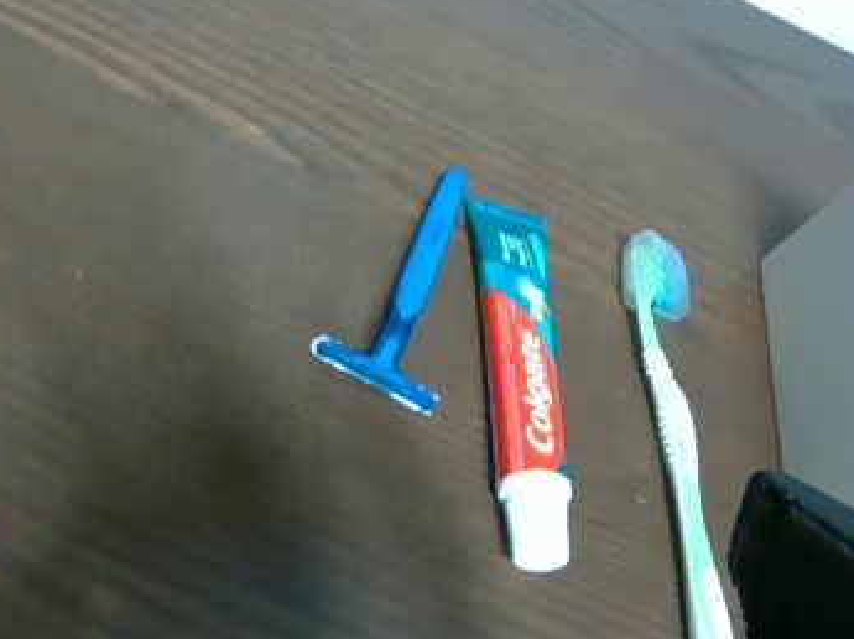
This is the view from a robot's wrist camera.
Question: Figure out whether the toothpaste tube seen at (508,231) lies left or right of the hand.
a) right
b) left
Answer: a

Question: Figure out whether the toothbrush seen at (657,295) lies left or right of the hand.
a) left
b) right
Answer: b

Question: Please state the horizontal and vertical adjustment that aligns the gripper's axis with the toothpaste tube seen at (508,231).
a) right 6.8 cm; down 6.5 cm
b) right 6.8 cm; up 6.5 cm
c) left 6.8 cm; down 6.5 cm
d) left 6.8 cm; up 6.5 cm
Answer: a

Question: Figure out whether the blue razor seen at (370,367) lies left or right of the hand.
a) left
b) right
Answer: b

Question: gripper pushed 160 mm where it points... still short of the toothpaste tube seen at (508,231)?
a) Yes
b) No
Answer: a

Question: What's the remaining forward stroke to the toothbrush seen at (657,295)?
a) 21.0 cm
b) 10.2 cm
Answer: a

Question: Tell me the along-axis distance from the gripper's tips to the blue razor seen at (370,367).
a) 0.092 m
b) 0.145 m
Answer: b

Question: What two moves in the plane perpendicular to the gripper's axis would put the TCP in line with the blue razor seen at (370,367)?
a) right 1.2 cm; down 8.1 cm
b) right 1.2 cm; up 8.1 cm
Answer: a

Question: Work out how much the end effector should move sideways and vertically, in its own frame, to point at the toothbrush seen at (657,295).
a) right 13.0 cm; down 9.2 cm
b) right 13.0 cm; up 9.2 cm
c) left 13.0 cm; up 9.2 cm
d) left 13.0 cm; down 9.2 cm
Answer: a

